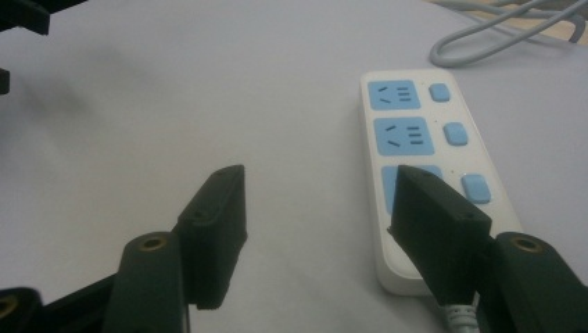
Which border of the image, left or right, is nearer to the top switch at (437, 89)?
[A] left
[B] right
Answer: B
If a banner gradually covered the image from the bottom up, which of the small blue switch at (474, 183) or the top switch at (437, 89) would be hidden first?
[A] the small blue switch
[B] the top switch
Answer: A
